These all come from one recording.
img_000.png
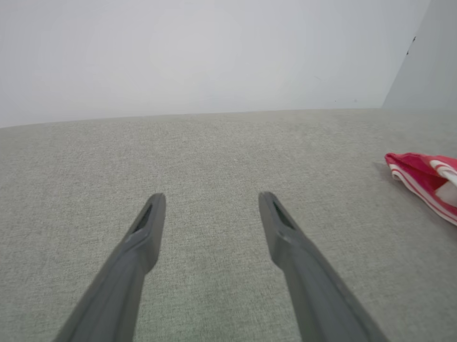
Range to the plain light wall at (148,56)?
Around 467 mm.
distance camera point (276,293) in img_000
Around 170 mm.
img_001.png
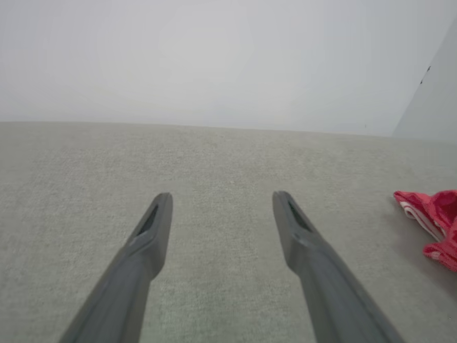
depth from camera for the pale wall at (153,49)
Close to 470 mm.
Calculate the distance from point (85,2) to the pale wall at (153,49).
It's about 130 mm.
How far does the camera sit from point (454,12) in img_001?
I'd say 564 mm.
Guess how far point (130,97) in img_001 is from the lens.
It's roughly 510 mm from the lens.
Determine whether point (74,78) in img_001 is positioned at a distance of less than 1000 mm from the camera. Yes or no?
yes
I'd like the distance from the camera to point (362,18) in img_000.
Its depth is about 552 mm.
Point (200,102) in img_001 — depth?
It's roughly 553 mm from the lens.
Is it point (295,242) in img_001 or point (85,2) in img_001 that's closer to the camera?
Point (295,242) in img_001, I think.
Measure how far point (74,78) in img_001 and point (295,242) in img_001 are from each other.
Just about 535 mm.
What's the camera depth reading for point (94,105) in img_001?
Close to 502 mm.
